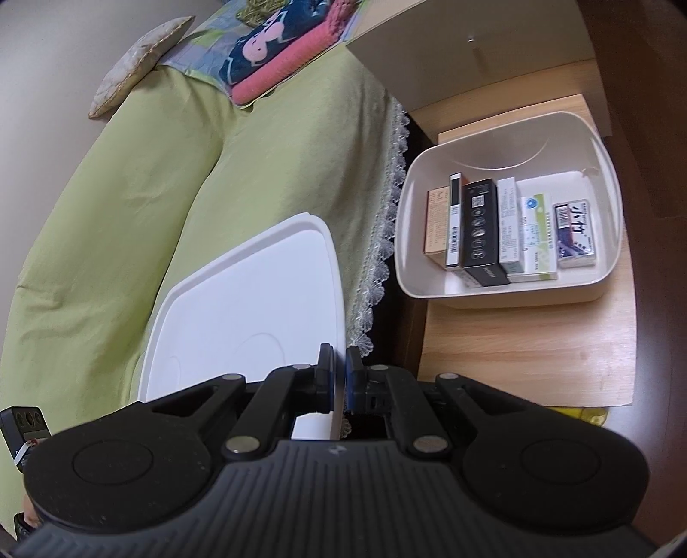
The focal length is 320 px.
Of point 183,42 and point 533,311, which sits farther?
point 183,42

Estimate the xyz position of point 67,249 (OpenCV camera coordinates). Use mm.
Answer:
(-774, -75, 682)

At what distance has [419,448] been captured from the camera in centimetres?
5.3

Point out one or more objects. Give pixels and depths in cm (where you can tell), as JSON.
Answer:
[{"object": "wooden table", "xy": [528, 356], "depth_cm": 35.7}, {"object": "cream bin", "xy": [609, 180]}, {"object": "lid", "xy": [253, 292]}]

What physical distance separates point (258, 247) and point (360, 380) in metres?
0.167

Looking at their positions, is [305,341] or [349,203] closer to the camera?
[305,341]

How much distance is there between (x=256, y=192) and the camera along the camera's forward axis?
587mm

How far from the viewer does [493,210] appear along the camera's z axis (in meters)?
0.381

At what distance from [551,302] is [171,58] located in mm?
1368

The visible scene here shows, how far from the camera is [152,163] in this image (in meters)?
0.868

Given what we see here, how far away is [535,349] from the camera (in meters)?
0.353

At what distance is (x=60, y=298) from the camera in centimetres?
66.5

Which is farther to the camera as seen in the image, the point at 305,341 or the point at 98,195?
the point at 98,195

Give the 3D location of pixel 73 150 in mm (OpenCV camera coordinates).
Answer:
(-1078, -517, 911)

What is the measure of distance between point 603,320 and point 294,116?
692 millimetres

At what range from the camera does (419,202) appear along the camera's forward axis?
46.4cm

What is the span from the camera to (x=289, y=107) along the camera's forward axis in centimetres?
71.1

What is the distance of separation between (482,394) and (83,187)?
1.079 m
